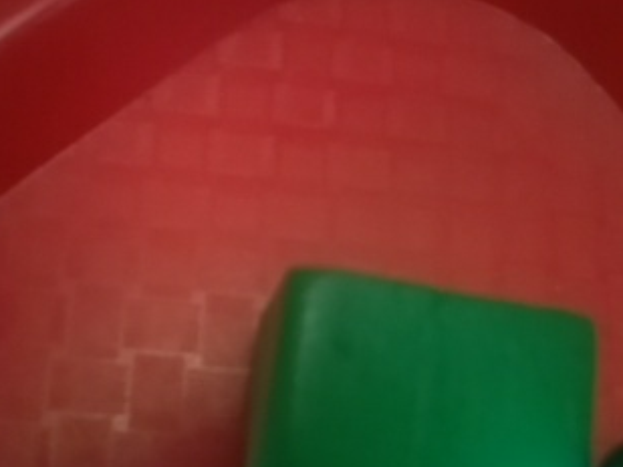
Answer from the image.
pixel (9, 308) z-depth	7.9 centimeters
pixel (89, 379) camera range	7.8 centimeters
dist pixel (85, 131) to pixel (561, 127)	6.6 centimeters
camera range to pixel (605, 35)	9.7 centimeters
